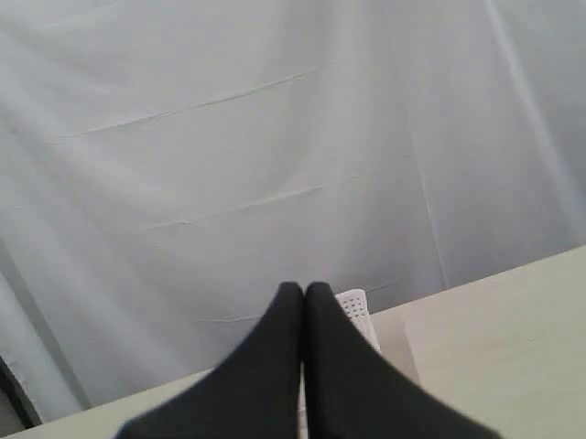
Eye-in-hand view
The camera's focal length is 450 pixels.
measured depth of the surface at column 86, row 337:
114.9 cm
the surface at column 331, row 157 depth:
102.0 cm
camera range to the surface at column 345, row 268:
108.1 cm
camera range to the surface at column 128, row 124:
102.8 cm
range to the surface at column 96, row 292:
112.9 cm
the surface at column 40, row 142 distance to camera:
104.2 cm
